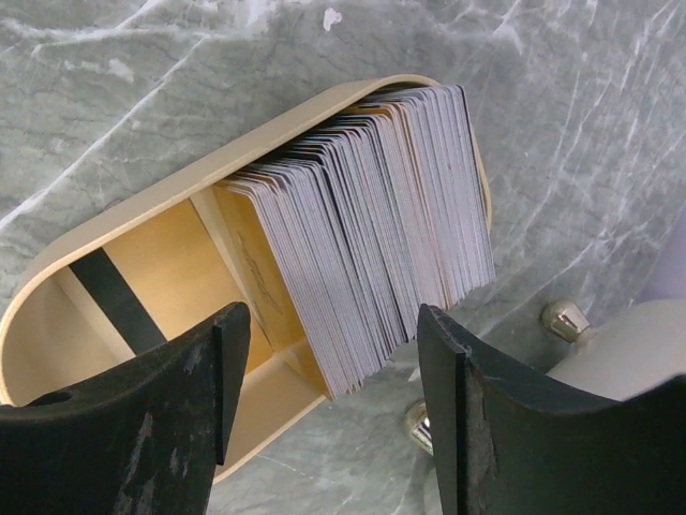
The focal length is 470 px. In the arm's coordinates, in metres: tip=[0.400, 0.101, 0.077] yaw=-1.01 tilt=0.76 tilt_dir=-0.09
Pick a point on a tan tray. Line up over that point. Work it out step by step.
Tan tray: at (163, 233)
Spot straight below the gripper: (316, 301)
Gap right in the picture: about -0.040 m
Gap up in the picture: about 0.018 m
Picture right, in the arm's axes = (cos(yaw), sin(yaw)) = (cos(-1.01), sin(-1.01)) = (0.532, -0.847)
Picture up, in the arm's axes = (-sin(yaw), cos(yaw)) = (0.847, 0.532)
Move = gap right * picture right + gap up * picture up = -0.040 * (0.532, -0.847) + 0.018 * (0.847, 0.532) = (-0.006, 0.043) m
New position = tip + move = (0.400, 0.101) + (-0.006, 0.043) = (0.394, 0.144) m
Length of the move = sqrt((-0.006)^2 + 0.043^2) = 0.043 m
Lined up before the move (within 0.02 m)? 0.043 >= 0.02, so no
